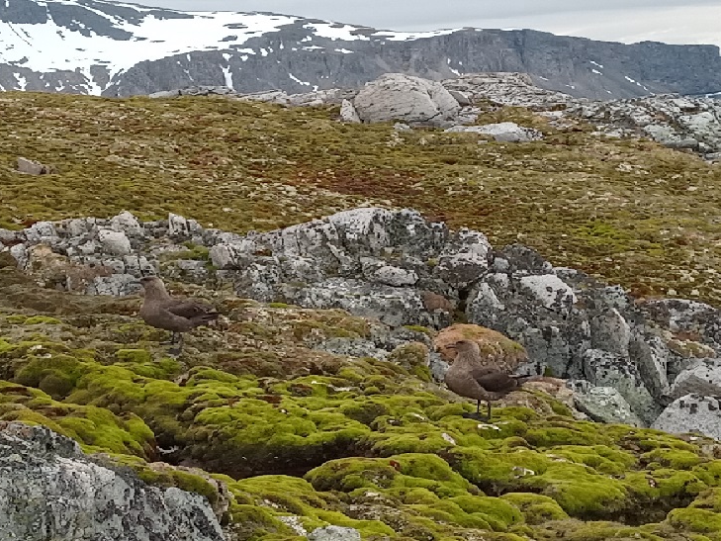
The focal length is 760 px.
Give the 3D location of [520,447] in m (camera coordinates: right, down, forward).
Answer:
(4.30, 4.76, 20.68)

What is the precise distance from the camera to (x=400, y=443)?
19429 millimetres

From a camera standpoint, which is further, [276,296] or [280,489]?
[276,296]

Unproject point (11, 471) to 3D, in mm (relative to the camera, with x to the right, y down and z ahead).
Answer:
(-4712, 2710, 10112)

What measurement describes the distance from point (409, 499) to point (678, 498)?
737 cm

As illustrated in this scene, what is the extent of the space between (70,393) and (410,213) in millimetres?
26889

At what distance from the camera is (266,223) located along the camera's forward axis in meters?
54.9

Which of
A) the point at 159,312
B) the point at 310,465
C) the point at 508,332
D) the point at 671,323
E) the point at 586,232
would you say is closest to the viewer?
the point at 310,465

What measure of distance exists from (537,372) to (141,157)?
48550 millimetres

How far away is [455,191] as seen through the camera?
68.8 m

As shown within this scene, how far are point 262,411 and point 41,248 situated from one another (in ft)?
62.4

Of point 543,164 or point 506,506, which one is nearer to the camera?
point 506,506

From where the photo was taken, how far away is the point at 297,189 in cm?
6478

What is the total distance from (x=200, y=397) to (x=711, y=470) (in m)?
13.8

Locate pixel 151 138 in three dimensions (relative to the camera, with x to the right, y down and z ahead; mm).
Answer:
(-21204, -13364, 76667)

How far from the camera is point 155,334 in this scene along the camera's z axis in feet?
87.6

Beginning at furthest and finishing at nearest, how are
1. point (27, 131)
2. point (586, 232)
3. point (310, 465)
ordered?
1. point (27, 131)
2. point (586, 232)
3. point (310, 465)

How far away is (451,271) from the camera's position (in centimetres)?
3890

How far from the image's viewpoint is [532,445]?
71.4 feet

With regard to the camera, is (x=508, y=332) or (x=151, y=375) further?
(x=508, y=332)

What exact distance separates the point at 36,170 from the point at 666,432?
51.5m

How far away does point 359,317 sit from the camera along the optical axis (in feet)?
105

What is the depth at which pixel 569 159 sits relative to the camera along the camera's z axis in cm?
8022
